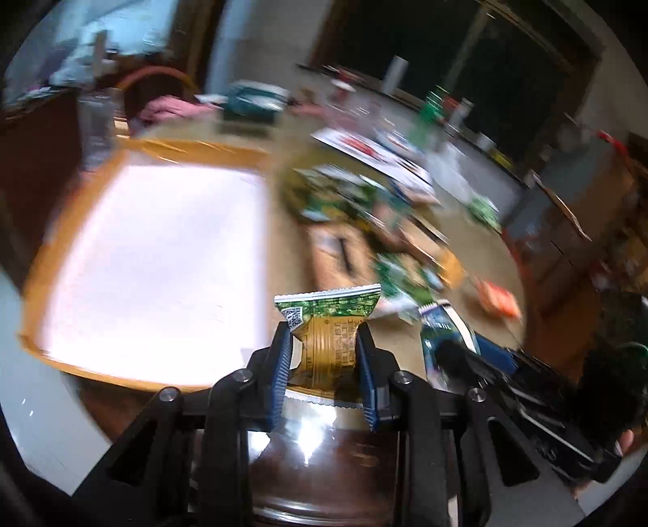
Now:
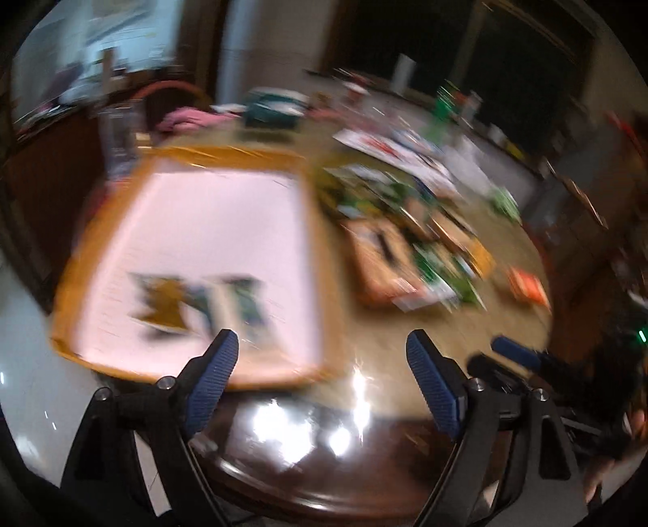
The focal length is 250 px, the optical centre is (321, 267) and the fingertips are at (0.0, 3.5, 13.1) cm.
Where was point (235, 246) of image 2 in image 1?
[192, 246]
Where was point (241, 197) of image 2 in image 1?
[206, 194]
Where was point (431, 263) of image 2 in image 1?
[394, 272]
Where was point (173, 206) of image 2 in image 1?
[138, 201]
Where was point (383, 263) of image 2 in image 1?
[340, 271]
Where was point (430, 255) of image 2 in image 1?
[394, 263]
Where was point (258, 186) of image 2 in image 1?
[223, 184]
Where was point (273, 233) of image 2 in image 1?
[231, 235]
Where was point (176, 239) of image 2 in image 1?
[138, 236]
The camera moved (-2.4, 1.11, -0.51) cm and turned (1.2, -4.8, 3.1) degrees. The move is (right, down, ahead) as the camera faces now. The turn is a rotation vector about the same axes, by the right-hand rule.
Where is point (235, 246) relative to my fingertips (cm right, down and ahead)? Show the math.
Same point in image 1: (192, 246)
Lens distortion: too large to triangulate
Depth ≈ 24.2 cm
Right of the camera ≈ -8.7 cm
Down from the camera ≈ -2.2 cm
From the fingertips = (right, down, depth) - fingertips = (-8.7, -2.2, 24.2) - (0.0, 3.5, 13.1) = (-8.7, -5.7, 11.1) cm
Would closing now pinch that exact spot? no
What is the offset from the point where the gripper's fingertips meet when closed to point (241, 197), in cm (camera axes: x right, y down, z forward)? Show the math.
Same point in image 1: (206, 194)
Lens distortion: too large to triangulate
Depth ≈ 29.8 cm
Right of the camera ≈ -10.2 cm
Down from the camera ≈ -8.9 cm
From the fingertips = (right, down, depth) - fingertips = (-10.2, -8.9, 29.8) - (0.0, 3.5, 13.1) = (-10.2, -12.4, 16.7) cm
Would closing now pinch that exact spot? no
